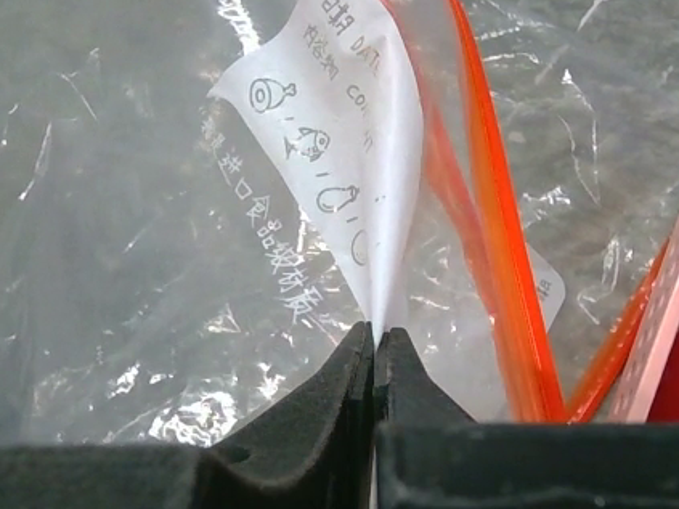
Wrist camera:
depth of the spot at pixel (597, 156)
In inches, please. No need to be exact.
12 in
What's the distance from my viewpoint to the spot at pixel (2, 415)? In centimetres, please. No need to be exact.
31 cm
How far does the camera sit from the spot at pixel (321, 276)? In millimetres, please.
301 mm
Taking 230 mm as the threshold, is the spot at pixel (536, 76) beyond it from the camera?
yes
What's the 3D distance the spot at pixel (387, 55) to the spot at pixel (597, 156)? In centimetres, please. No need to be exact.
20 cm
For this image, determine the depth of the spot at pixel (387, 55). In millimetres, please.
152 mm
